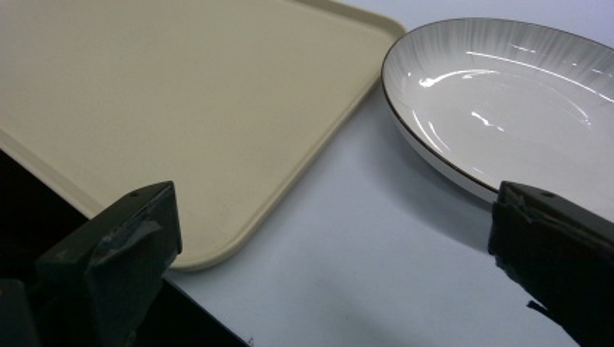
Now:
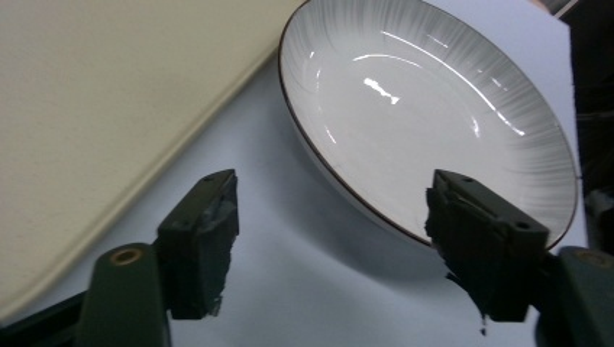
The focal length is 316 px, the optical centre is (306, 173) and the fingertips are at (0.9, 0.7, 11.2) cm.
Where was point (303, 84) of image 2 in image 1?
[404, 103]
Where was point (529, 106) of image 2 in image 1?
out of view
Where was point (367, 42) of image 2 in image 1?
[455, 64]
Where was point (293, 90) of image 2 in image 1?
[398, 106]
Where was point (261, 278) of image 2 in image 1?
[385, 251]
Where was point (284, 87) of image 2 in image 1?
[391, 104]
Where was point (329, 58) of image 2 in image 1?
[423, 81]
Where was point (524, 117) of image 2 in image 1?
out of view
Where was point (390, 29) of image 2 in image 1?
[476, 49]
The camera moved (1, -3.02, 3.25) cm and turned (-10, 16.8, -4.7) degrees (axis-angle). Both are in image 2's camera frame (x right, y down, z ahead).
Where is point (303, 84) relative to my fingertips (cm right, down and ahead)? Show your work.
Same point in image 1: (404, 103)
Lens distortion: small
With the camera's turn undone = (404, 103) rotated by (10, -16.8, 4.7) degrees = (318, 52)
Parallax in y = 52 - 84 = -32 px
Pixels from centre = 52 - 173 = -121 px
Depth = (focal length × move down - pixels from centre × move ahead) / parallax = (316 × (-3.02) - (-121) × 3.25) / (-32) = (-954.32 - (-393.25)) / (-32) = -561.07 / (-32) = 17.5 cm
Right of the camera = (x - centre x) × depth / focal length = (303 - 306) × 17.5 / 316 = -0.2 cm
Down from the camera = (y - centre y) × depth / focal length = (84 - 173) × 17.5 / 316 = -4.9 cm
Offset = (right, down, depth) - fingertips = (-0.2, -4.9, 17.5) - (0.9, 0.7, 11.2) = (-1.1, -5.6, 6.3) cm
Would the fingertips close on that exact spot? no
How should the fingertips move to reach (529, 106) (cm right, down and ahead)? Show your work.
Same point in image 1: out of view, so can't triangulate
Depth by eye ≈ 21.1 cm
Right of the camera ≈ 15.1 cm
Down from the camera ≈ -4.5 cm
Offset = (right, down, depth) - fingertips = (15.1, -4.5, 21.1) - (0.9, 0.7, 11.2) = (14.2, -5.2, 9.9) cm
Would the fingertips close on that exact spot? no
